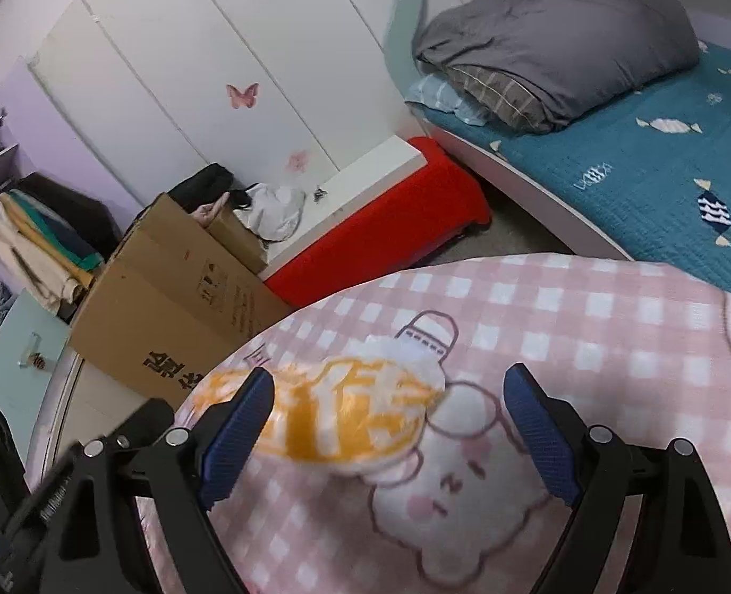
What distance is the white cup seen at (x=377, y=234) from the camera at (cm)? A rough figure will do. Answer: The camera can't see the white cup from here.
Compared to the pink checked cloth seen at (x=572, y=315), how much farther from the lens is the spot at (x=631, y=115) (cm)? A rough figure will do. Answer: About 37 centimeters.
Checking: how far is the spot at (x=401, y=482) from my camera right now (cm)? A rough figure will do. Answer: About 12 centimeters.
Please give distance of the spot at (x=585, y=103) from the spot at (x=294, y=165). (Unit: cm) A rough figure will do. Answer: About 104 centimeters.
